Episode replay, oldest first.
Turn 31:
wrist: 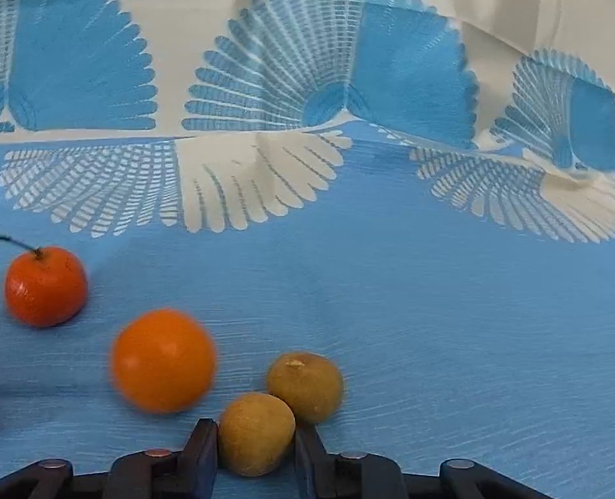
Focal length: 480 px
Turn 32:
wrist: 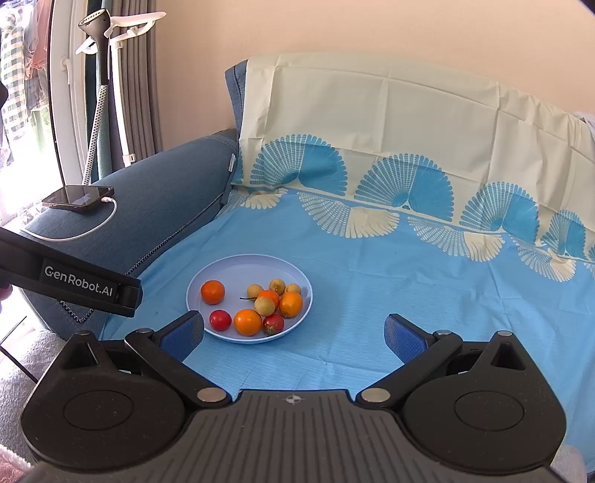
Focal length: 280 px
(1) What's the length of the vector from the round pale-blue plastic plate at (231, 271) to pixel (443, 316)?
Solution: 368 millimetres
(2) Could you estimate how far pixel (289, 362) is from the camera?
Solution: 338 millimetres
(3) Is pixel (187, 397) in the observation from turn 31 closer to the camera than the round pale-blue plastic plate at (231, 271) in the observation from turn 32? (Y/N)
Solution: Y
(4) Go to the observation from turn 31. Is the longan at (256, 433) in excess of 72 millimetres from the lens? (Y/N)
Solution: Y
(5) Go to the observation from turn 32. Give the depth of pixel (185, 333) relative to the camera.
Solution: 109 millimetres
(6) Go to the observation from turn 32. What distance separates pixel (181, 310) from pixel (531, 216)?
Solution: 858 millimetres
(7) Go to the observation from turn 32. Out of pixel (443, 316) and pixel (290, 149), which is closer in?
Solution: pixel (443, 316)
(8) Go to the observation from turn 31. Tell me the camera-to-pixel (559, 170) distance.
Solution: 393 millimetres
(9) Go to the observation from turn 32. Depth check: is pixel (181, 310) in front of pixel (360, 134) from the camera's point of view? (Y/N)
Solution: Y
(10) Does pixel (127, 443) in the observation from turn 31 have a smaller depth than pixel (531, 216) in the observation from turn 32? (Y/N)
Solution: Y
